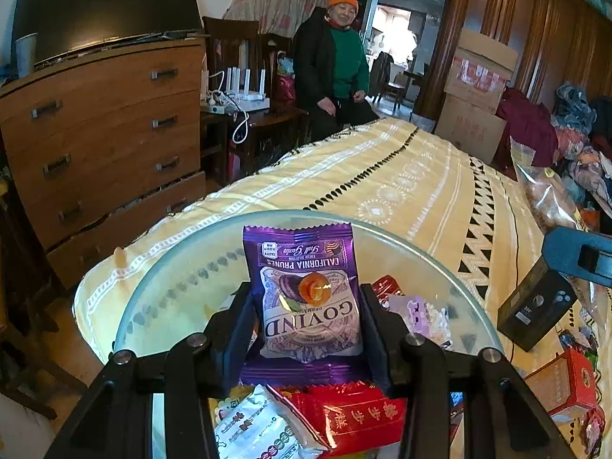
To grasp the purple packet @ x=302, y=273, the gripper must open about 4.4 cm.
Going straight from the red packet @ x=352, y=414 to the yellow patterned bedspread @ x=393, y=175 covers 63.3 cm.
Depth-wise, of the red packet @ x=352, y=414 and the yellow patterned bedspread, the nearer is the red packet.
